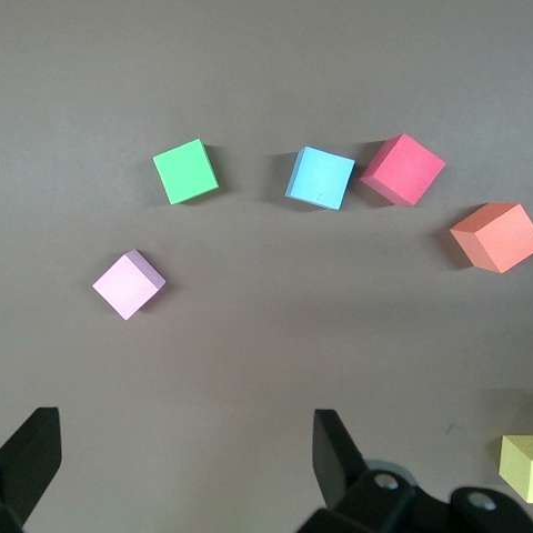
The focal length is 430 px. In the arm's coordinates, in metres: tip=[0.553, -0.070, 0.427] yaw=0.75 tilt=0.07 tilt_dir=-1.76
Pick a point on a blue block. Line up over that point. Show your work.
Blue block: pixel (322, 172)
Going straight down, the gripper lands at: (222, 276)
Error right in the image ≈ 0.121 m
Error up in the image ≈ 0.132 m
Image right, in the arm's axes = (cos(yaw), sin(yaw)) = (cos(0.75), sin(0.75)) = (0.732, 0.682)
Image up, in the arm's axes = (-sin(yaw), cos(yaw)) = (-0.682, 0.732)
Move = error right × image right + error up × image up = 0.121 × (0.732, 0.682) + 0.132 × (-0.682, 0.732) = (-0.001, 0.179) m
New position = tip + move = (0.553, -0.070) + (-0.001, 0.179) = (0.552, 0.109) m
Distance to move = √((-0.001)² + 0.179²) = 0.179 m
Lined up before the move (within 0.02 m)? 0.179 ≥ 0.02, so no
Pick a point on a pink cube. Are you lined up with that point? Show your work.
Pink cube: pixel (403, 169)
Going straight down, the gripper lands at: (222, 276)
Error right in the image ≈ 0.215 m
Error up in the image ≈ 0.134 m
Image right, in the arm's axes = (cos(yaw), sin(yaw)) = (cos(0.75), sin(0.75)) = (0.732, 0.682)
Image up, in the arm's axes = (-sin(yaw), cos(yaw)) = (-0.682, 0.732)
Move = error right × image right + error up × image up = 0.215 × (0.732, 0.682) + 0.134 × (-0.682, 0.732) = (0.066, 0.245) m
New position = tip + move = (0.553, -0.070) + (0.066, 0.245) = (0.619, 0.175) m
Distance to move = √(0.066² + 0.245²) = 0.254 m
Lined up (within 0.02 m)? 0.254 ≥ 0.02, so no
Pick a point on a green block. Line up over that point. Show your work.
Green block: pixel (183, 167)
Going straight down, the gripper lands at: (222, 276)
Error right in the image ≈ -0.042 m
Error up in the image ≈ 0.141 m
Image right, in the arm's axes = (cos(yaw), sin(yaw)) = (cos(0.75), sin(0.75)) = (0.732, 0.682)
Image up, in the arm's axes = (-sin(yaw), cos(yaw)) = (-0.682, 0.732)
Move = error right × image right + error up × image up = -0.042 × (0.732, 0.682) + 0.141 × (-0.682, 0.732) = (-0.127, 0.075) m
New position = tip + move = (0.553, -0.070) + (-0.127, 0.075) = (0.426, 0.005) m
Distance to move = √((-0.127)² + 0.075²) = 0.147 m
Lined up before the move (within 0.02 m)? 0.147 ≥ 0.02, so no
